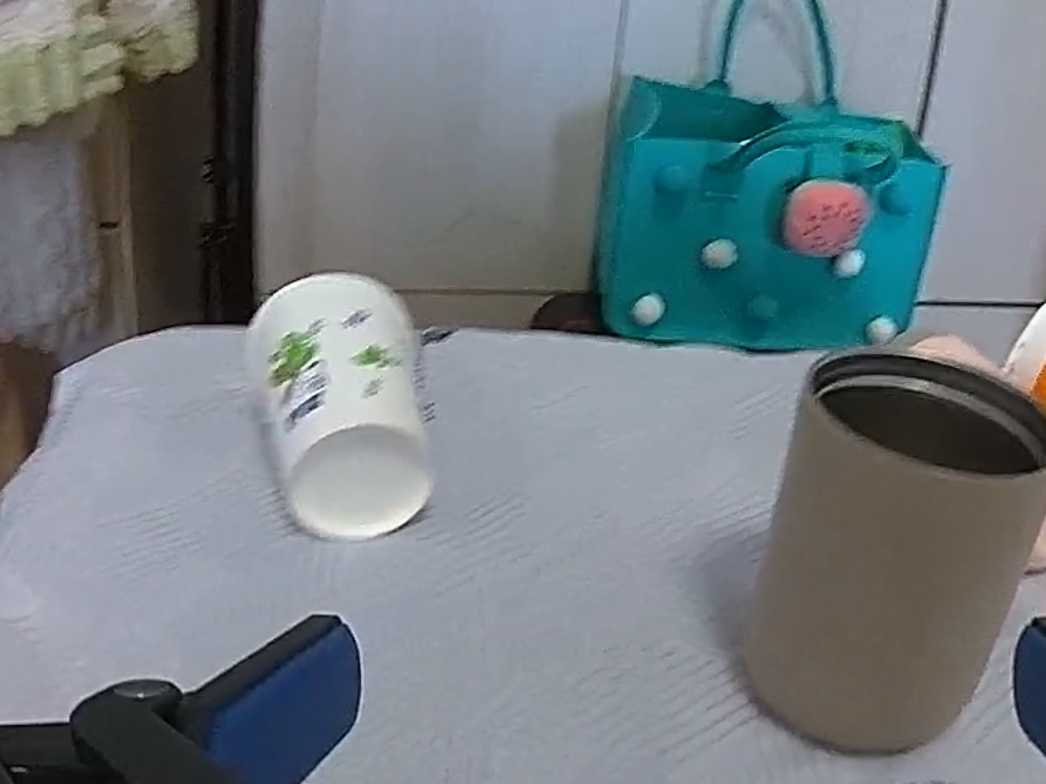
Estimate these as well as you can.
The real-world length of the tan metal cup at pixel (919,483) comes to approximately 11.6 cm.
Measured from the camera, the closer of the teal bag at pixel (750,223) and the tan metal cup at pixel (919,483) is the tan metal cup.
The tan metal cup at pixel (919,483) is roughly 7.0 cm across.
